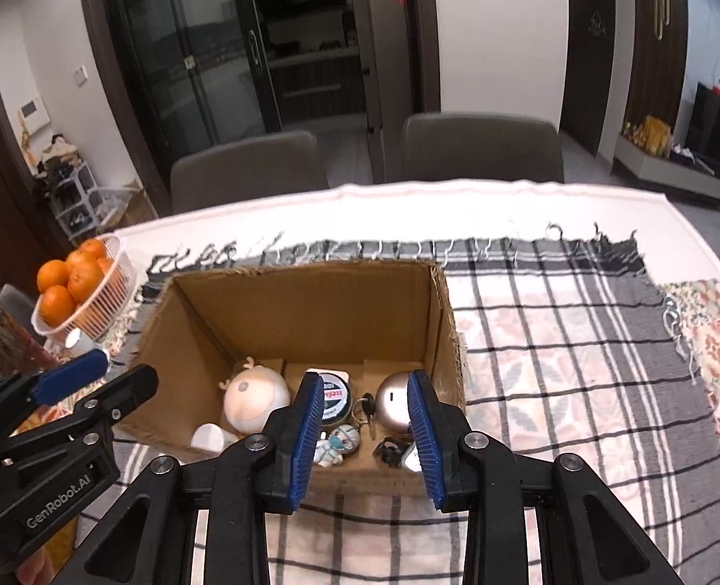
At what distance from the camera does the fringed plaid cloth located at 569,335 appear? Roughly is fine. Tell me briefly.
33 cm from the camera.
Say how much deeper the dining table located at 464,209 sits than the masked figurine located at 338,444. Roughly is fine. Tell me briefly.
It's 26 cm deeper.
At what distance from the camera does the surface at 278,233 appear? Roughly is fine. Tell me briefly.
About 53 cm.
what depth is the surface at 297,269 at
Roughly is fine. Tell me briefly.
About 24 cm.
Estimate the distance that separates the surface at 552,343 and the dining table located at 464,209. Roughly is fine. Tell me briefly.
Approximately 28 cm.
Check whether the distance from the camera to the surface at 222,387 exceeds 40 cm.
no
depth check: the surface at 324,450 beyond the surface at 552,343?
no
